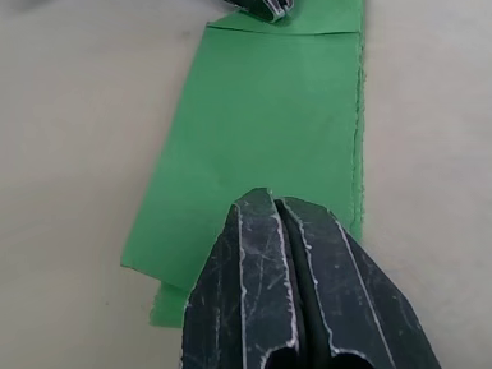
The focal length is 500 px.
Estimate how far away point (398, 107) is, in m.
0.115
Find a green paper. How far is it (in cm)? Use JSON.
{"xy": [270, 107], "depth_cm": 11.9}
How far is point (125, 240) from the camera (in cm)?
10.6
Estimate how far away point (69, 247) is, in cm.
10.7
